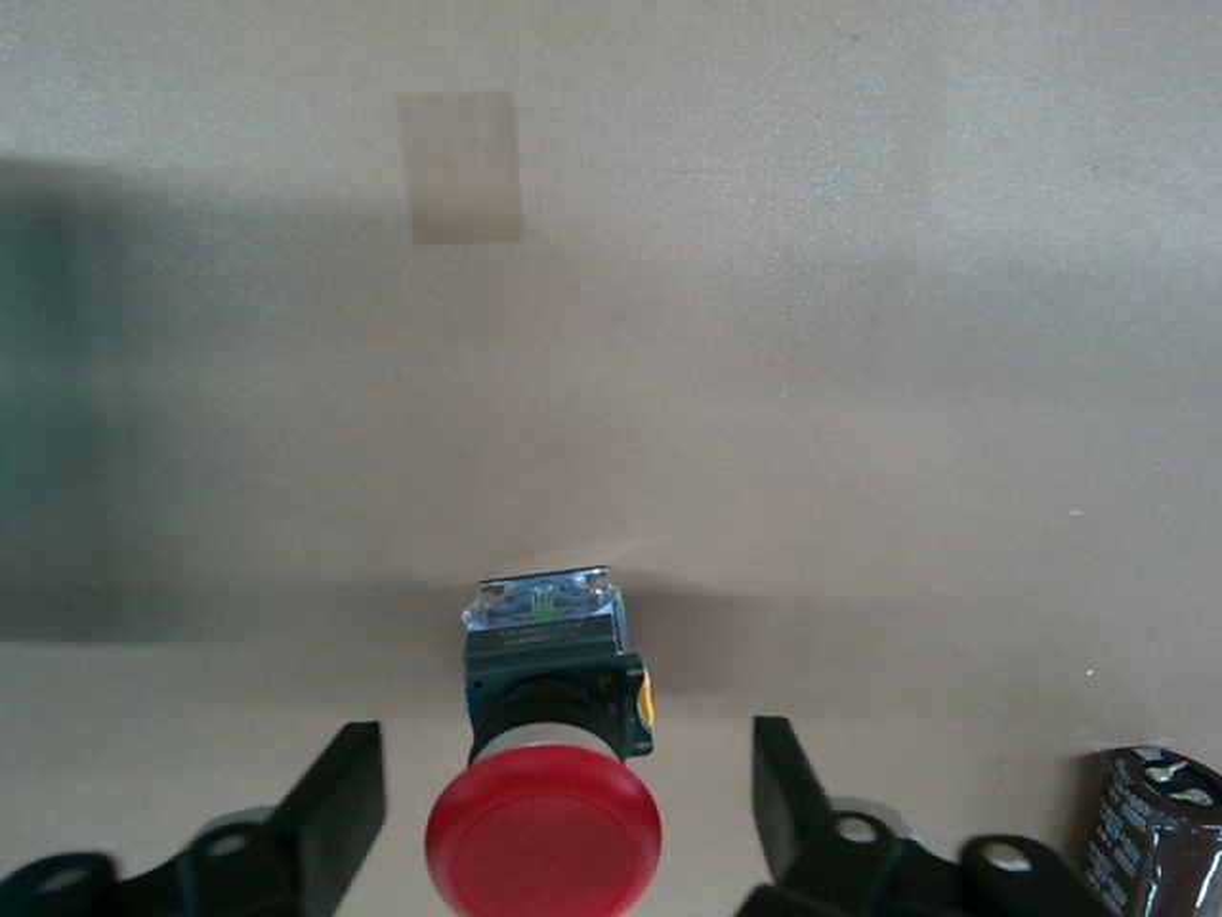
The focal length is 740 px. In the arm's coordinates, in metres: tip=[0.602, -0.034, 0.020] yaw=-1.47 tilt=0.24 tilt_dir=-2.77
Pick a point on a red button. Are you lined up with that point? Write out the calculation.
Red button: at (545, 830)
Going straight down, the gripper lands at: (569, 669)
Gap right in the picture ~ -0.003 m
Gap up in the picture ~ 0.022 m (measured in the arm's xy plane; from this camera angle, the point appears below the landing spot)
Picture right, in the arm's axes = (cos(yaw), sin(yaw)) = (cos(-1.47), sin(-1.47)) = (0.101, -0.995)
Picture up, in the arm's axes = (-sin(yaw), cos(yaw)) = (0.995, 0.101)
Move = gap right * picture right + gap up * picture up = -0.003 * (0.101, -0.995) + 0.022 * (0.995, 0.101) = (0.022, 0.005) m
New position = tip + move = (0.602, -0.034) + (0.022, 0.005) = (0.624, -0.029) m
Distance to move = sqrt(0.022**2 + 0.005**2) = 0.023 m
Lined up (within 0.02 m)? 0.023 >= 0.02, so no
